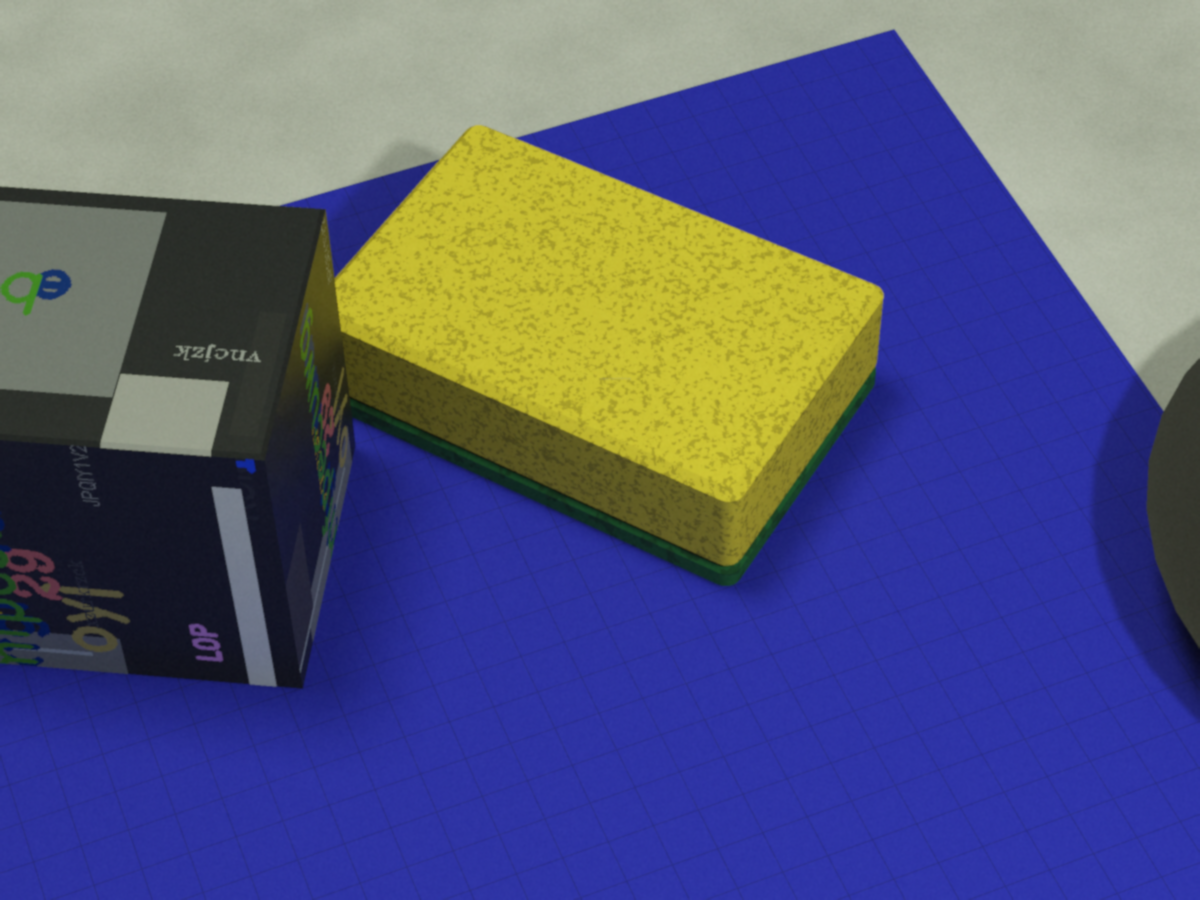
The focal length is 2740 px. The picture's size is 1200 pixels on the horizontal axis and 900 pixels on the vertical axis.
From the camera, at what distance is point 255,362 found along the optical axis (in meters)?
0.506

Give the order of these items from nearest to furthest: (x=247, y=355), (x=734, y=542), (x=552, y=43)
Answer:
1. (x=247, y=355)
2. (x=734, y=542)
3. (x=552, y=43)

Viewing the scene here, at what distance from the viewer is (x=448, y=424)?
0.574 meters

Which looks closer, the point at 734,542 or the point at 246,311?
the point at 246,311

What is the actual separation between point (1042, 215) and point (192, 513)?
228 millimetres

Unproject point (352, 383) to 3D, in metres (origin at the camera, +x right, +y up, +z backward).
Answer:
(-0.053, 0.014, -0.583)

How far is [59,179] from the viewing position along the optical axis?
645 millimetres

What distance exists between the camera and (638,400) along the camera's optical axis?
0.555 meters

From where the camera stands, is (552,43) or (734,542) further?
(552,43)

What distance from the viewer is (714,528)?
54.9 cm

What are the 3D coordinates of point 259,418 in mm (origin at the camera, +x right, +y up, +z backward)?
(-62, 6, -498)

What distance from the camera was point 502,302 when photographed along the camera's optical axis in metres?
0.573

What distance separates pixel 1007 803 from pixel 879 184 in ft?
0.556

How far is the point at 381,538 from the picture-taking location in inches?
22.54

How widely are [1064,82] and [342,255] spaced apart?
18.0cm

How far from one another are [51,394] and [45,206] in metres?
0.049

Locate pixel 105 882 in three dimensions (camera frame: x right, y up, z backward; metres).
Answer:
(-0.094, -0.082, -0.520)

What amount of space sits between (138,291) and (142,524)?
4.4 centimetres

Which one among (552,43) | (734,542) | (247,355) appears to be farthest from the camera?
(552,43)

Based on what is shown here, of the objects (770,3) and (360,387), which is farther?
(770,3)

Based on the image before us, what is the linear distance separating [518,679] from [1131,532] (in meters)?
0.132

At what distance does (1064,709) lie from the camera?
54.3cm

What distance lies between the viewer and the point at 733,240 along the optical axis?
584mm
